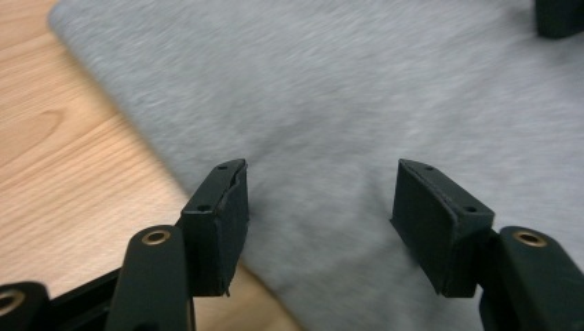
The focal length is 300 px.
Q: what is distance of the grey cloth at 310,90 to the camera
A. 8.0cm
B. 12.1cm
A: B. 12.1cm
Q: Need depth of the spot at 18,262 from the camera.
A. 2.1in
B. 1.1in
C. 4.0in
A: C. 4.0in
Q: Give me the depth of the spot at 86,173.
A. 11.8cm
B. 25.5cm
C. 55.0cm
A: A. 11.8cm
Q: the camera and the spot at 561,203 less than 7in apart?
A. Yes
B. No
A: A. Yes
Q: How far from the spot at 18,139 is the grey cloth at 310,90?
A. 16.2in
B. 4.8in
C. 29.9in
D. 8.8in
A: B. 4.8in
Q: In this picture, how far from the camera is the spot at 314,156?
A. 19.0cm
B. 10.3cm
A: B. 10.3cm
